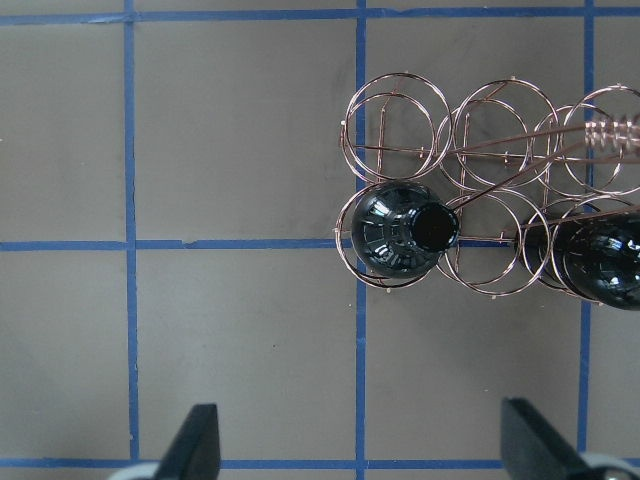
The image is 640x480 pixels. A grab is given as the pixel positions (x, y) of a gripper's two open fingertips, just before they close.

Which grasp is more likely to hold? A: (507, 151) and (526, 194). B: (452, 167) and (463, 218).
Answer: A

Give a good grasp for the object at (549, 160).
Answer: [[503, 164], [513, 189]]

